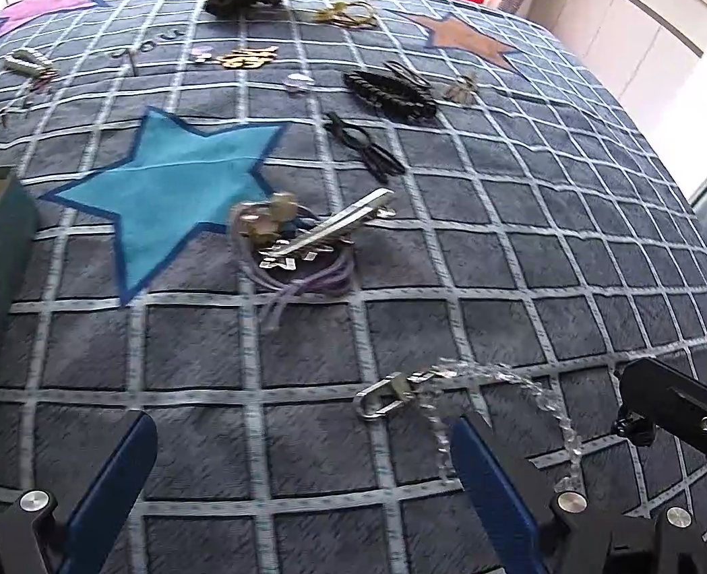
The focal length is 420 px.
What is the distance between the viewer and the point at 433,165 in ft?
0.741

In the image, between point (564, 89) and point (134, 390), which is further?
point (564, 89)

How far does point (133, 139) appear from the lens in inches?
7.62

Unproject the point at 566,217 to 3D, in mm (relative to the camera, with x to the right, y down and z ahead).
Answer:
(132, -43, 231)

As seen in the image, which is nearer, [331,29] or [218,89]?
[218,89]

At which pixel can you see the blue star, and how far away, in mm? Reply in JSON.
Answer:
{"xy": [170, 193], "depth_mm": 178}

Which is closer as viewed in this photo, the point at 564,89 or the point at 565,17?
the point at 564,89

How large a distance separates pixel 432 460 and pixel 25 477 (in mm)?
147

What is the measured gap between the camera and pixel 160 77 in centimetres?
23.2

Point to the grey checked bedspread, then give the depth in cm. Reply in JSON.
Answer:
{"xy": [298, 550], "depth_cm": 11.3}

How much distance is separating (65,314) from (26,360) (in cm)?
2.5

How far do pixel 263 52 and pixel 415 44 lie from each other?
13.9 cm

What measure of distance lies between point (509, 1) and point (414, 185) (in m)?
1.995

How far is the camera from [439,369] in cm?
15.8

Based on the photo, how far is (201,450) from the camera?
123 mm

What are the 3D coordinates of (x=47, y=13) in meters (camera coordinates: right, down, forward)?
(-0.325, -0.314, 0.293)

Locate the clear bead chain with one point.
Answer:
(501, 374)

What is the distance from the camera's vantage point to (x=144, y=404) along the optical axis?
0.127m

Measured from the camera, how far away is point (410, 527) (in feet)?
0.407

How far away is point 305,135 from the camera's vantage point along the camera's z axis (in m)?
0.217
